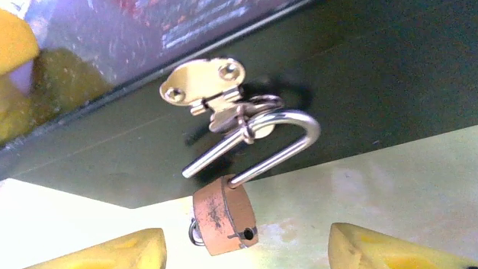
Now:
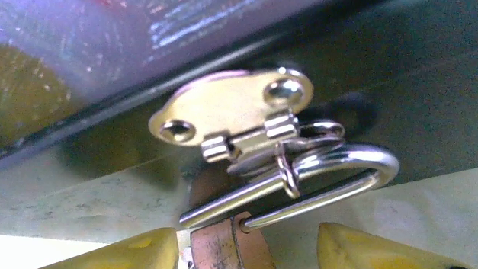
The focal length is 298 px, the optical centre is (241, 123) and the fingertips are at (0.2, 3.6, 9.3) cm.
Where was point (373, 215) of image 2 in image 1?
[331, 179]
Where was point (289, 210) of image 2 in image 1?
[259, 167]
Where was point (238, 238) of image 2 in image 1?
[225, 191]
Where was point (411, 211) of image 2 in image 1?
[359, 176]
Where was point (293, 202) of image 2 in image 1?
[261, 162]
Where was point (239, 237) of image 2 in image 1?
[227, 190]
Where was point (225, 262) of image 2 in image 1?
[216, 210]
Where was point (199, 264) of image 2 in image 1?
[198, 215]
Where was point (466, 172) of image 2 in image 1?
[398, 146]
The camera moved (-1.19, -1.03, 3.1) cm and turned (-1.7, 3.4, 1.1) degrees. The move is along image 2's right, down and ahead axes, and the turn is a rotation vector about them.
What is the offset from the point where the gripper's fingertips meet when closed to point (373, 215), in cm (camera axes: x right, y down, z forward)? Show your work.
Same point in image 1: (331, 179)
Lens distortion: small
With the camera's turn undone = (331, 179) rotated by (1.7, -3.4, -1.1) degrees = (313, 168)
Parallax in x = 313 - 373 = -60 px
Pixels from centre = 313 - 241 = 72 px
Depth = (focal length * move right - pixels from centre * move ahead) / parallax = (298 * (-1.19) - 72 * 3.1) / (-60) = (-354.62 - 223.2) / (-60) = -577.82 / (-60) = 9.6 cm
Right of the camera = (x - centre x) * depth / focal length = (373 - 241) * 9.6 / 298 = 4.3 cm
Down from the camera = (y - centre y) * depth / focal length = (215 - 123) * 9.6 / 298 = 3.0 cm
From the fingertips = (right, down, depth) - fingertips = (4.3, 3.0, 9.6) - (0.2, 3.6, 9.3) = (4.1, -0.6, 0.3) cm
Between the fingers? maybe
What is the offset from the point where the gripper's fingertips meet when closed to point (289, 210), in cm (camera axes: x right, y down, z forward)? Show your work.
Same point in image 1: (259, 167)
Lens distortion: small
With the camera's turn undone = (259, 167) rotated by (1.7, -3.4, -1.1) degrees = (242, 158)
Parallax in y = 158 - 210 = -52 px
Pixels from centre = 158 - 123 = 35 px
Depth = (focal length * move down - pixels from centre * move ahead) / parallax = (298 * (-1.03) - 35 * 3.1) / (-52) = (-306.94 - 108.5) / (-52) = -415.44 / (-52) = 8.0 cm
Right of the camera = (x - centre x) * depth / focal length = (289 - 241) * 8.0 / 298 = 1.3 cm
Down from the camera = (y - centre y) * depth / focal length = (210 - 123) * 8.0 / 298 = 2.3 cm
From the fingertips = (right, down, depth) - fingertips = (1.3, 2.3, 8.0) - (0.2, 3.6, 9.3) = (1.1, -1.3, -1.3) cm
Between the fingers? maybe
